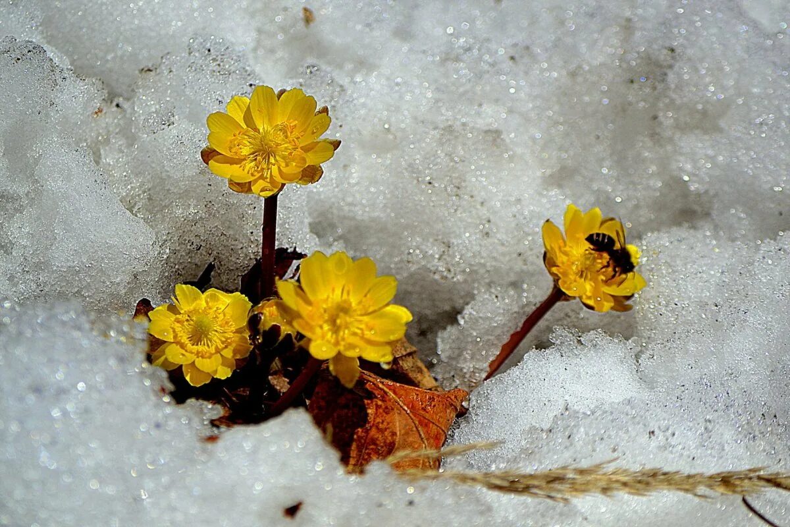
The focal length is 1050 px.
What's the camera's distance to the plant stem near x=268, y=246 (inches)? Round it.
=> 10 inches
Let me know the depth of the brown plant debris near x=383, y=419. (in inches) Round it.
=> 10 inches
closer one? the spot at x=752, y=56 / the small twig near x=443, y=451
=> the small twig near x=443, y=451
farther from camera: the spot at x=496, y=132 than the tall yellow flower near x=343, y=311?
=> yes
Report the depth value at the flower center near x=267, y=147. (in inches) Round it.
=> 10 inches
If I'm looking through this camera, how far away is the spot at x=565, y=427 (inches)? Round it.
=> 10 inches
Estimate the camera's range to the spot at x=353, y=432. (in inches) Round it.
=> 10 inches
